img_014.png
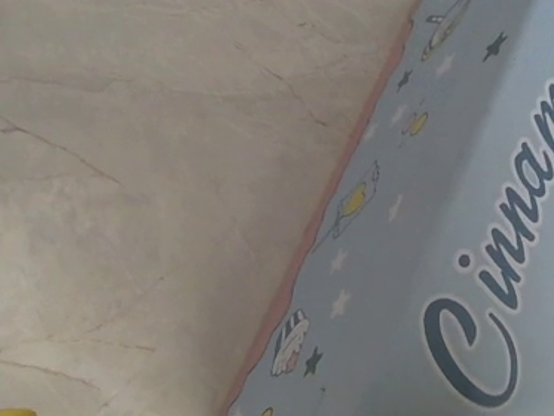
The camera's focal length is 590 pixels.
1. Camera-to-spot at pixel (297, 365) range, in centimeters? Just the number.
12.9
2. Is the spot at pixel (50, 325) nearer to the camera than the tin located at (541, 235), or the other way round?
tin located at (541, 235)
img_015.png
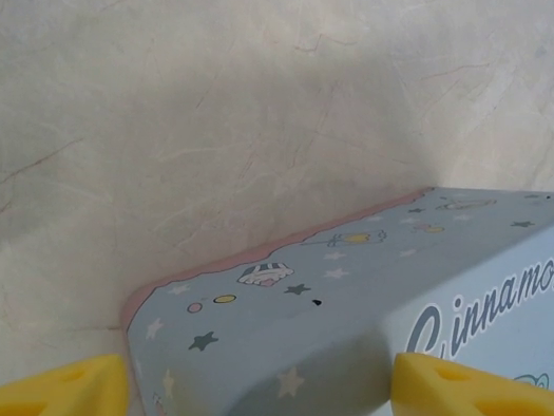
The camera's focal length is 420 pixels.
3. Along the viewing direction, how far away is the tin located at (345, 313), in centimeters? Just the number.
9.0
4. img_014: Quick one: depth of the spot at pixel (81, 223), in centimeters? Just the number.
15.6
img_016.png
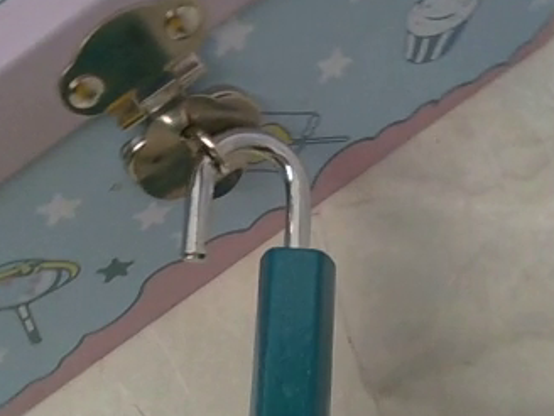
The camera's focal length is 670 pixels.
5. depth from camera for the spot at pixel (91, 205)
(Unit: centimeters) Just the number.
10.8
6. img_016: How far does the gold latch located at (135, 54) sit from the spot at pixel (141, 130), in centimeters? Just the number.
1.4
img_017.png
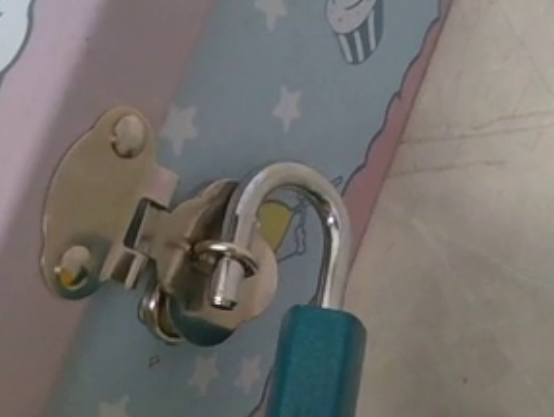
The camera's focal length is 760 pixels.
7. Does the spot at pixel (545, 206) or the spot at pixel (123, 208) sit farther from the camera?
spot at pixel (545, 206)
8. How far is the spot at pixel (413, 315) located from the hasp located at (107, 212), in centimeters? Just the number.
6.5
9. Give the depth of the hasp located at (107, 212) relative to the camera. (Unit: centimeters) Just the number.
8.5
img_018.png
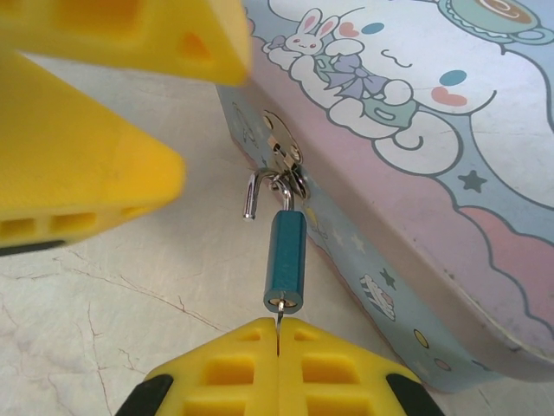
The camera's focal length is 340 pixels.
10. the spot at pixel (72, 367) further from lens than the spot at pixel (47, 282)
Nope
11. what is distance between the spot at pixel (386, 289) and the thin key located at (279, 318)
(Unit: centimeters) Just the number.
4.0
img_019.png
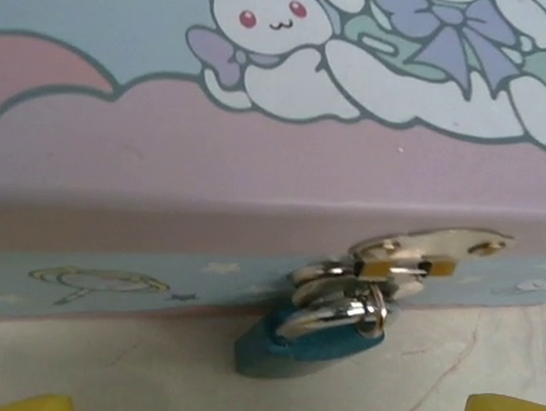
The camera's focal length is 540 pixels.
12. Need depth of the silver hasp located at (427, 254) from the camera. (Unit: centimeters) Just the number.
7.3
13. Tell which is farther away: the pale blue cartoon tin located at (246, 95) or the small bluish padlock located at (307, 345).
small bluish padlock
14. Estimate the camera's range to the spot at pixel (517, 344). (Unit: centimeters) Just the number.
14.3
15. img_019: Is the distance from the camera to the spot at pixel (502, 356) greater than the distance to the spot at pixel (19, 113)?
Yep
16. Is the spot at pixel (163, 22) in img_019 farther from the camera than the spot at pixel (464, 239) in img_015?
Nope
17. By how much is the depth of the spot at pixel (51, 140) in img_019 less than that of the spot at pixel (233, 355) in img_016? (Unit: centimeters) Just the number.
8.7
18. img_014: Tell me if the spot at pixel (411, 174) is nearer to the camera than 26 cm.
Yep
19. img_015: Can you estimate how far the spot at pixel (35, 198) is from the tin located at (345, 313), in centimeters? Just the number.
9.2
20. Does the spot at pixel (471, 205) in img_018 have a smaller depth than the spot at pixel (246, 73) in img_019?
Nope
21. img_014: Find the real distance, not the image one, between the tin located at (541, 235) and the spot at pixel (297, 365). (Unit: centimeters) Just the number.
5.8
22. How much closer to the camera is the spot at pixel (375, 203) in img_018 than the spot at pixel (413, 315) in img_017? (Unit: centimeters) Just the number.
4.8
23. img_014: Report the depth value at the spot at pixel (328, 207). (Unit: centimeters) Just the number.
17.0
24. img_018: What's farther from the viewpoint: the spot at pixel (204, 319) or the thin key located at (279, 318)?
spot at pixel (204, 319)
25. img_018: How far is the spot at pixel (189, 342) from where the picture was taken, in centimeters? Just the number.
14.1
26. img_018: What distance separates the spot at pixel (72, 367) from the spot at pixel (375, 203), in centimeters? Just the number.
14.0
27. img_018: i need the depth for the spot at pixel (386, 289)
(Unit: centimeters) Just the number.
10.9
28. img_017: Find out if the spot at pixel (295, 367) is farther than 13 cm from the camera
Nope
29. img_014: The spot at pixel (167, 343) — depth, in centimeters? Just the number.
16.0
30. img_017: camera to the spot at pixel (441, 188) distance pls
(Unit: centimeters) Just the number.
13.8
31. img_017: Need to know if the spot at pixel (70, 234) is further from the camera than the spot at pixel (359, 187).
Nope
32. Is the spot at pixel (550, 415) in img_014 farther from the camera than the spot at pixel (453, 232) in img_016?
Nope
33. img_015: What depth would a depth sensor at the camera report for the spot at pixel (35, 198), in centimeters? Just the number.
11.5
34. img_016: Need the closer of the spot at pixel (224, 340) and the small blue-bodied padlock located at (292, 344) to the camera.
small blue-bodied padlock located at (292, 344)
